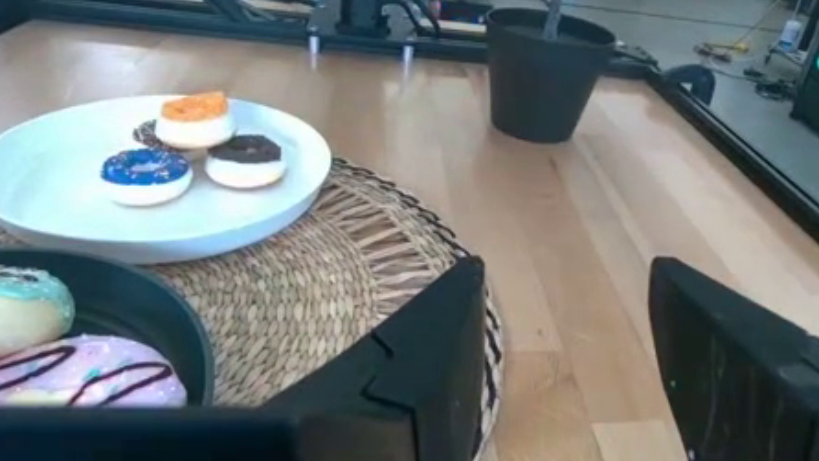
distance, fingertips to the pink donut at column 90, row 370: 0.190m
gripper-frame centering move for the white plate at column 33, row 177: left: 0.294m, down: 0.060m
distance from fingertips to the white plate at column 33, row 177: 0.386m
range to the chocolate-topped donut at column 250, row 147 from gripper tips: 0.344m
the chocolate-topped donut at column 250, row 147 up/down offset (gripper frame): down: 0.055m
